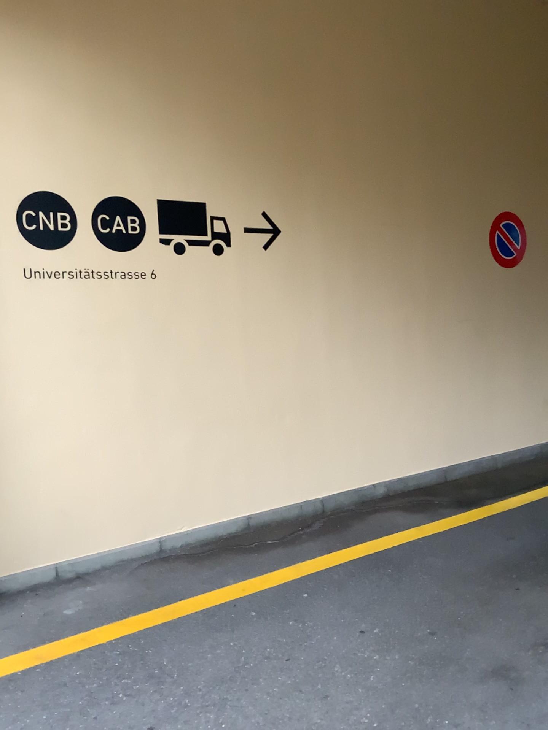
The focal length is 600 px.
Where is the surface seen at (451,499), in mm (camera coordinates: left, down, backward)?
(-1344, 1072, -4539)

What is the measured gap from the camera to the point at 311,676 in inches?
95.6

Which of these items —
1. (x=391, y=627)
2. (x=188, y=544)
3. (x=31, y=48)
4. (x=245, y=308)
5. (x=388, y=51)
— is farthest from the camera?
(x=388, y=51)

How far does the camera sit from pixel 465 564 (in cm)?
338

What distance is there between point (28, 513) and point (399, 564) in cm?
214

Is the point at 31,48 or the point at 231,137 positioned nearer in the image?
the point at 31,48

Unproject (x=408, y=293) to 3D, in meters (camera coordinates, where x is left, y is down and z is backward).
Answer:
(-1.10, -0.51, -4.88)

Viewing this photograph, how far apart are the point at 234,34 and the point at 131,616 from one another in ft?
11.8

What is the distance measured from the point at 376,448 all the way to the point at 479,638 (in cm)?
220

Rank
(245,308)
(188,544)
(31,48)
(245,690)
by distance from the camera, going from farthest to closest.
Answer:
(245,308)
(188,544)
(31,48)
(245,690)

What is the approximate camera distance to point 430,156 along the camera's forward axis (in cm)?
493

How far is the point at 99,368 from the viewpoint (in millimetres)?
3619

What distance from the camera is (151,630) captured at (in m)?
2.83

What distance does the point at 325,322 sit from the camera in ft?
14.7

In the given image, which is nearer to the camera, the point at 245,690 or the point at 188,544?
the point at 245,690

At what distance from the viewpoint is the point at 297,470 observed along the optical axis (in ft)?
14.4

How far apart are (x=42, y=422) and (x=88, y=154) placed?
1.59 metres

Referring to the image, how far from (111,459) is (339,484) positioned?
1.79 metres

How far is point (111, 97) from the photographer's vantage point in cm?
359

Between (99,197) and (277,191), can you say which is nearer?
(99,197)

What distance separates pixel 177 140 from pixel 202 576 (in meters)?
2.66

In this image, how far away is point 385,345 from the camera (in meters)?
4.78

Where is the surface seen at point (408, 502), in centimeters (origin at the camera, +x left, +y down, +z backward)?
(-102, 110, -455)
